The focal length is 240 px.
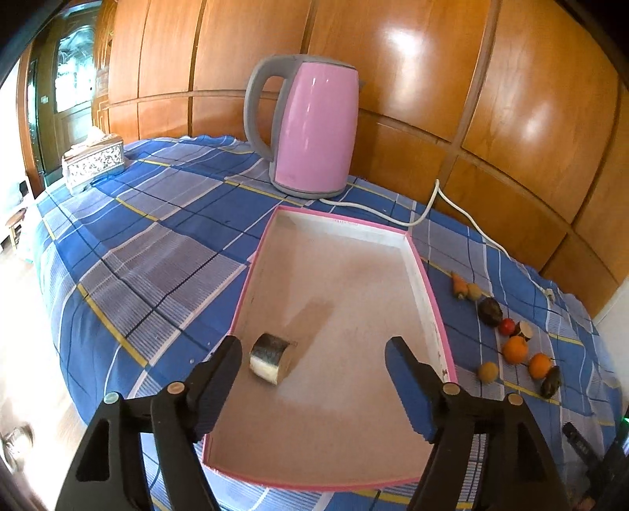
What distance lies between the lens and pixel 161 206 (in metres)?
0.322

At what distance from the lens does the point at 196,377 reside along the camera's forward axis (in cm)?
7.3

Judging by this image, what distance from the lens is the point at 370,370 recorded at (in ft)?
0.625

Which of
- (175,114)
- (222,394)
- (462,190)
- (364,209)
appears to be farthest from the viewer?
(175,114)

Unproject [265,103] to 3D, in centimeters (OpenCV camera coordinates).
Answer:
(-11.7, -42.3, 48.3)

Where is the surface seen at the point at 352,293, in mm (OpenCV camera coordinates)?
(42, 21, 251)

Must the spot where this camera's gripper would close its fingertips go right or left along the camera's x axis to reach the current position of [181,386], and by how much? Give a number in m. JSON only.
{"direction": "left", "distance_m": 0.045}

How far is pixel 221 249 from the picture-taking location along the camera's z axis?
272 millimetres

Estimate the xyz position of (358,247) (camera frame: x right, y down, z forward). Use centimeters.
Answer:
(6.0, -3.5, 31.1)

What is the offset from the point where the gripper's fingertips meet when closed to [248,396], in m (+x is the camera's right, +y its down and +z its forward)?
(-0.047, 0.056, 0.028)

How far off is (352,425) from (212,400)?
127 mm

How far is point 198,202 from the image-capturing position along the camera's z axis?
1.119 feet

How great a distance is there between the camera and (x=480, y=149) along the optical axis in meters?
0.359

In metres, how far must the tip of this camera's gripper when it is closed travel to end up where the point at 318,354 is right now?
0.072

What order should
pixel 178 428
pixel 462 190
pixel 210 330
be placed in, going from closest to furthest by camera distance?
pixel 178 428 → pixel 210 330 → pixel 462 190

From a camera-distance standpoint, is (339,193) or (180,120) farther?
(180,120)

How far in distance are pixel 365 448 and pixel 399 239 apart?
0.261 meters

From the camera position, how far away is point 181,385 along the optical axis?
0.067 metres

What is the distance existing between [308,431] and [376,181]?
503 mm

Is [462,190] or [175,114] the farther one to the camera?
[175,114]

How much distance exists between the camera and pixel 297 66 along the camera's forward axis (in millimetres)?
251

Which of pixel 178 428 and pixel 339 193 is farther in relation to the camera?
pixel 339 193

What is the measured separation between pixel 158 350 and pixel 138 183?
1.294 ft

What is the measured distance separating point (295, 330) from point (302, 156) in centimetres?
26.6

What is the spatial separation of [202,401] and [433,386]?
0.078 metres

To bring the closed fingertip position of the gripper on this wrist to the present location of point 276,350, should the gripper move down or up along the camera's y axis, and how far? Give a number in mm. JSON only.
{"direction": "down", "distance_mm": 20}

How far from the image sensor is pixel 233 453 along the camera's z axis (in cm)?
12.5
